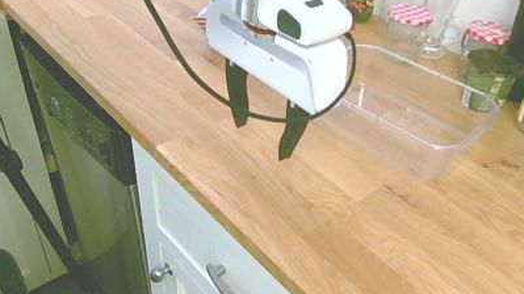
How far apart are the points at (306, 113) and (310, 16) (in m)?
0.129
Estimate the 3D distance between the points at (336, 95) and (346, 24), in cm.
7.3
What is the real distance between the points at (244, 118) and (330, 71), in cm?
19.2
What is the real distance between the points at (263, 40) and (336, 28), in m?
0.095
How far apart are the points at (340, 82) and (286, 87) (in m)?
0.061
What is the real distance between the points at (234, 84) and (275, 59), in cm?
10.2
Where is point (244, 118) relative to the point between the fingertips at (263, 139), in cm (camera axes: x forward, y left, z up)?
1.7, 2.5, 2.8
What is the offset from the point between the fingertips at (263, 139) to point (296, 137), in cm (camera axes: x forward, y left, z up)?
-4.7, -4.2, 0.2
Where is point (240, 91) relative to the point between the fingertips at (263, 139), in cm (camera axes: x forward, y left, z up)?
-1.5, 2.7, 6.0
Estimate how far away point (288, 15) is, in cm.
49.0
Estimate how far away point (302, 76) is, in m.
0.529
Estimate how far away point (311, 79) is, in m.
0.517
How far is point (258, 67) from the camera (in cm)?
57.7
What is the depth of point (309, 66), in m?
0.512
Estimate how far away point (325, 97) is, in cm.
52.3
